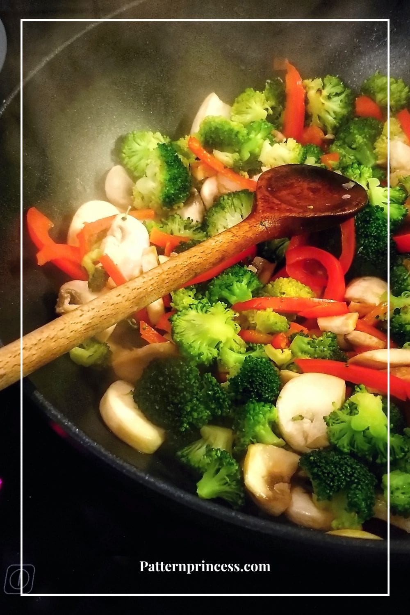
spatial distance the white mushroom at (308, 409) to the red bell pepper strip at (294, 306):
2.3 inches.
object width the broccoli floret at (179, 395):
1.9 inches.
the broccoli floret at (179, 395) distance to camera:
15.4 inches.
